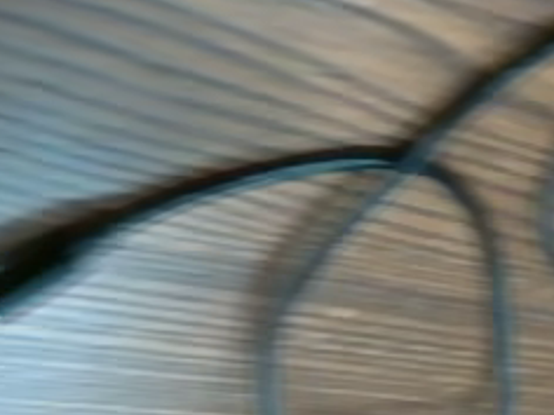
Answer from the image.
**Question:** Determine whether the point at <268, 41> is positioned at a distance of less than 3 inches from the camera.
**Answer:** No

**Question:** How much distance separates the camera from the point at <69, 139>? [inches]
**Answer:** I'd say 6 inches.

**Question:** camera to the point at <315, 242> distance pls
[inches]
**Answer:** 7 inches, roughly.

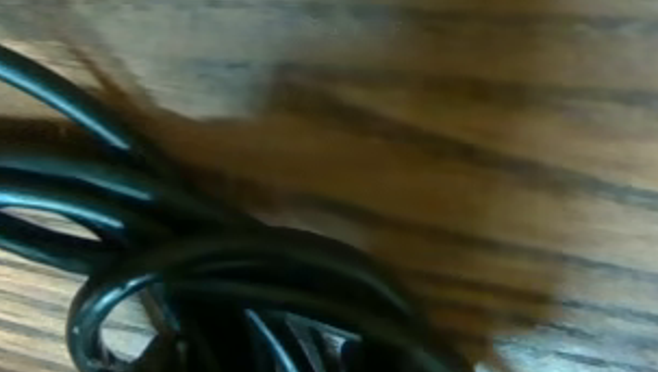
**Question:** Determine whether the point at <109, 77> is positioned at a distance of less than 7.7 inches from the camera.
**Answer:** Yes

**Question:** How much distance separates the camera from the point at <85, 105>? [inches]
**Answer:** I'd say 3 inches.

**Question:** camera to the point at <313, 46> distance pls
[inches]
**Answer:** 3 inches, roughly.

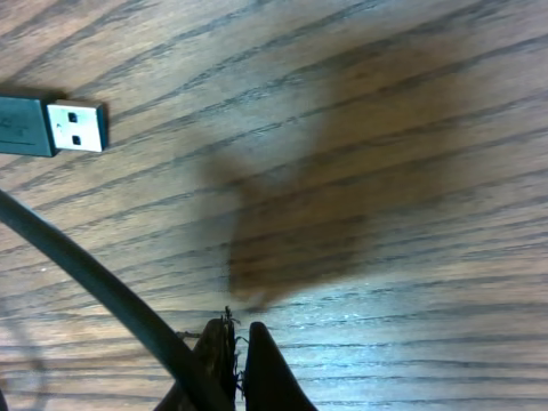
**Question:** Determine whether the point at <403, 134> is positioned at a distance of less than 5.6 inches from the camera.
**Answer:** Yes

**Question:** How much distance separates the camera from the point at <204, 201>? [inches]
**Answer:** I'd say 4 inches.

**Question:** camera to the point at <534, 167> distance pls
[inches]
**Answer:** 3 inches, roughly.

